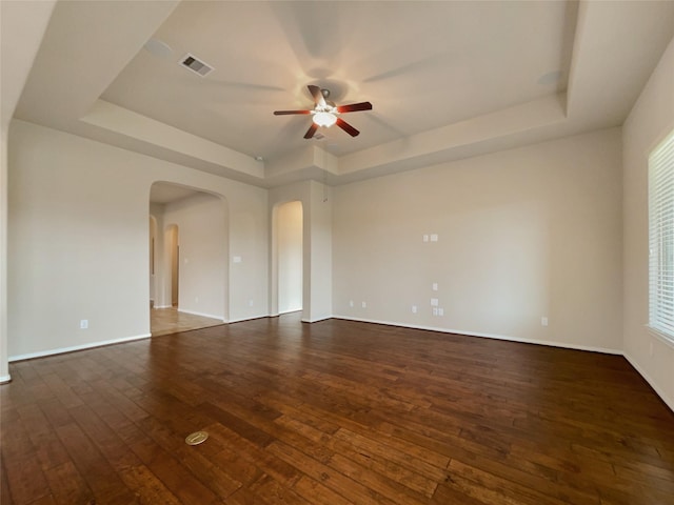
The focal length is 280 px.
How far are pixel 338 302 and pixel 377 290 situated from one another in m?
1.07

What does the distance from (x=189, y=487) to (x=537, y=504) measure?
5.95ft

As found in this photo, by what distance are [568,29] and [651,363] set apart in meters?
3.24

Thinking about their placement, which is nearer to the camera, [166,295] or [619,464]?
[619,464]

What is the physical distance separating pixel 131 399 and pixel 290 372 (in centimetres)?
147

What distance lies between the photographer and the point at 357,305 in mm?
6070

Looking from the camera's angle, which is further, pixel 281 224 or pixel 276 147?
pixel 281 224

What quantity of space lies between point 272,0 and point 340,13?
556mm

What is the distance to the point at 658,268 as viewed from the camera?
266cm

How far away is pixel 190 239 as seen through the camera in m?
7.28

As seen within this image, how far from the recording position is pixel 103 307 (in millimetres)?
4152

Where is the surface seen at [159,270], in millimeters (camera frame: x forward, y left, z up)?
(7922, 5040, -523)

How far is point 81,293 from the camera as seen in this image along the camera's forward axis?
3938mm

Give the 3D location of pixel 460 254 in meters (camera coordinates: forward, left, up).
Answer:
(4.80, -2.13, -0.03)

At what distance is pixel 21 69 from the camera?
219 cm

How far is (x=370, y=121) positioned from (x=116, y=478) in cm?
447

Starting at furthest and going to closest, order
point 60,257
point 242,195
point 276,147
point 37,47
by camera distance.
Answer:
point 242,195 > point 276,147 > point 60,257 > point 37,47

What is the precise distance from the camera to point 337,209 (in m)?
6.46

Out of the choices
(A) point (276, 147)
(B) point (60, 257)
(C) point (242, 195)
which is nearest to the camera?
(B) point (60, 257)

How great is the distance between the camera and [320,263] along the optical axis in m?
6.18

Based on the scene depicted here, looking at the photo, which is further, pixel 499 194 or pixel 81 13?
pixel 499 194

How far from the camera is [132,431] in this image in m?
2.01

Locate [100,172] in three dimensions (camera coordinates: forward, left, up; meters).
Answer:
(4.14, 3.51, 1.19)
